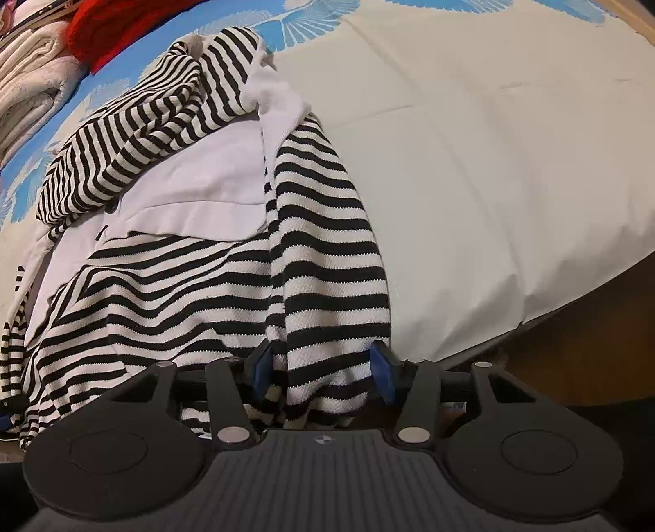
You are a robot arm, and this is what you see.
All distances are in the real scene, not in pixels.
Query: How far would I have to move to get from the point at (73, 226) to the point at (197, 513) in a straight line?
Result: about 39.6 cm
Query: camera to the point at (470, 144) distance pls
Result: about 19.4 cm
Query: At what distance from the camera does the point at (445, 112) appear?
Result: about 20.9 cm
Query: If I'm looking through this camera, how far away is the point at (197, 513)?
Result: about 3.5 cm
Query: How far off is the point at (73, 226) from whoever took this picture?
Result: about 28.2 cm
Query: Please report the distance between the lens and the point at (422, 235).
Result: about 18.1 cm
